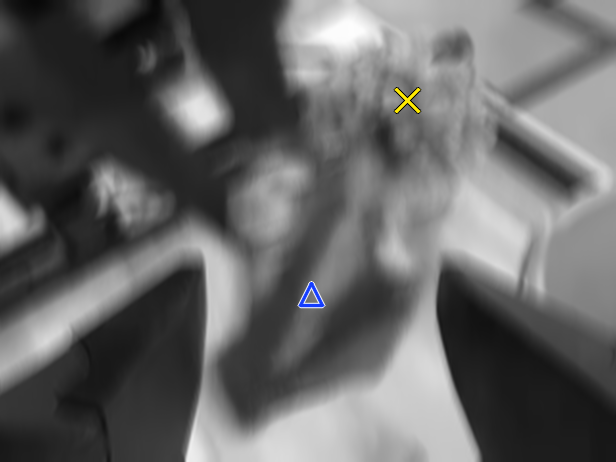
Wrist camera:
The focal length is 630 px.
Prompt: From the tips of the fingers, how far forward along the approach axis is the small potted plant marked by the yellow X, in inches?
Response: Roughly 14.0 inches.

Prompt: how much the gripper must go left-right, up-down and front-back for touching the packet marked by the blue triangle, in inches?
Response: The packet marked by the blue triangle is 0.2 inches to the left, 0.3 inches up and 0.5 inches back.

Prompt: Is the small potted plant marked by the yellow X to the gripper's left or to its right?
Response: Right, that's it.

